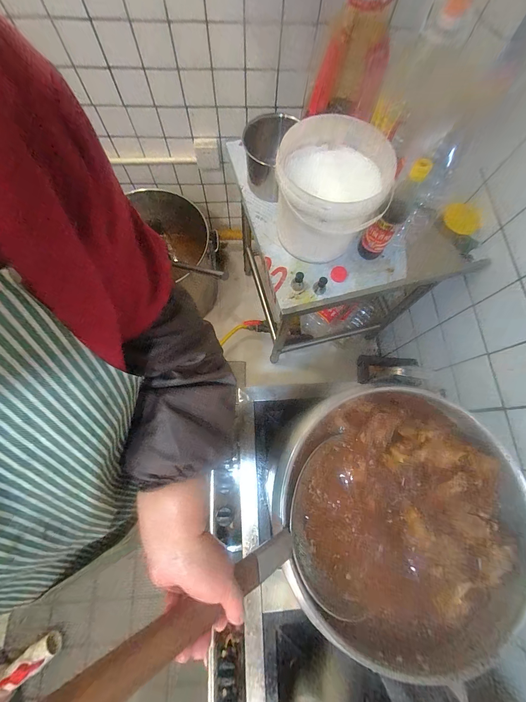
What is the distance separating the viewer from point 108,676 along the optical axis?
0.655 ft

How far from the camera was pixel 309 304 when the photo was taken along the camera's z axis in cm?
69.5

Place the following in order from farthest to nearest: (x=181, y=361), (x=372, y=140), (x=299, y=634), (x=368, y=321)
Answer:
(x=368, y=321) → (x=299, y=634) → (x=372, y=140) → (x=181, y=361)

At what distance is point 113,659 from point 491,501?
2.027 feet

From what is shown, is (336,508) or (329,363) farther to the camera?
(329,363)

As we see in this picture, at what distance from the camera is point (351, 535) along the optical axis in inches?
19.92

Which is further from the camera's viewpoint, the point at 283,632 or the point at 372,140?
the point at 283,632

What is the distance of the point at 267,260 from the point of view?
0.739 m

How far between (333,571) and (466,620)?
233 mm

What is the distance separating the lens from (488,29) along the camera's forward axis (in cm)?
61.0

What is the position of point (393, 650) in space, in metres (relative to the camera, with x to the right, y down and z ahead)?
(0.216, 0.492, 0.455)

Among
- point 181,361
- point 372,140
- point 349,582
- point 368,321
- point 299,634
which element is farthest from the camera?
point 368,321

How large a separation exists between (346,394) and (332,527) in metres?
0.244

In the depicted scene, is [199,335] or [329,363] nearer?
[199,335]

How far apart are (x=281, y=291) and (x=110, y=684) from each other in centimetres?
66.1

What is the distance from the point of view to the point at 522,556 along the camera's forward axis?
1.527 feet

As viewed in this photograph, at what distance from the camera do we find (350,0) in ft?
2.066

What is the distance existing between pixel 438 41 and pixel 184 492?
1014 mm

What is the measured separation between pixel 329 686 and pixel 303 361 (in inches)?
43.24

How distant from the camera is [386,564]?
495 mm

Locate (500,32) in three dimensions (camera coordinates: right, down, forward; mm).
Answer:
(534, -713, 619)

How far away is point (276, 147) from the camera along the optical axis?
809 mm

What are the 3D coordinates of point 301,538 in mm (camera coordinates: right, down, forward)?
(69, 335, 494)
